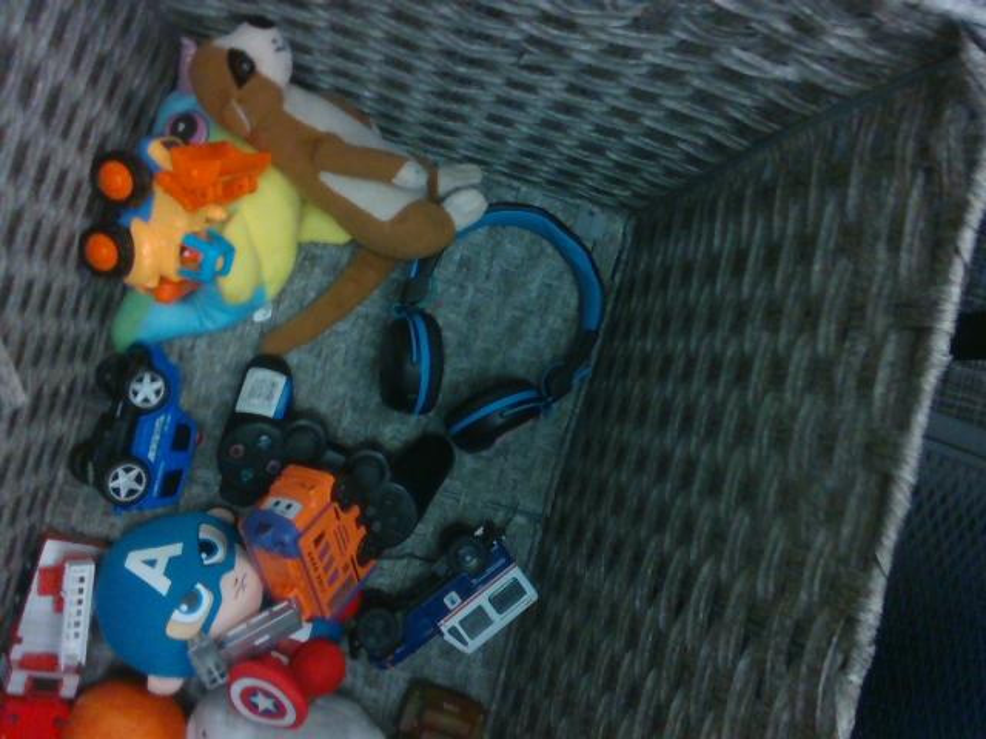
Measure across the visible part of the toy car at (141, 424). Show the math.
Actual span ≈ 9.1 cm
Opposite edges: (114, 509), (164, 355)
Span in pixels = √((164 − 114)² + (509 − 355)²) = 162 px
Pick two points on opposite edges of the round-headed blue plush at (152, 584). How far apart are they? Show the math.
Actual span ≈ 7.3 cm
Opposite edges: (101, 567), (219, 608)
Span in pixels = √((219 − 101)² + (608 − 567)²) = 125 px
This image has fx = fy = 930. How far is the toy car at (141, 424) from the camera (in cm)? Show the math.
Depth = focal length × actual span ÷ span in pixels = 930 × 9.1 ÷ 162 = 52.2 cm
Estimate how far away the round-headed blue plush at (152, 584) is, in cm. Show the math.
Depth = focal length × actual span ÷ span in pixels = 930 × 7.3 ÷ 125 = 54.3 cm
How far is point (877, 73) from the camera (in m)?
0.381
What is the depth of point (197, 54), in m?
0.475
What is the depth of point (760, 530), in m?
0.406
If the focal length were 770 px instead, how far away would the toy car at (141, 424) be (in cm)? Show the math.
Depth = focal length × actual span ÷ span in pixels = 770 × 9.1 ÷ 162 = 43.3 cm
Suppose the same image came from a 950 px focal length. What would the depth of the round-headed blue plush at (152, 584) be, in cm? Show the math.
Depth = focal length × actual span ÷ span in pixels = 950 × 7.3 ÷ 125 = 55.5 cm
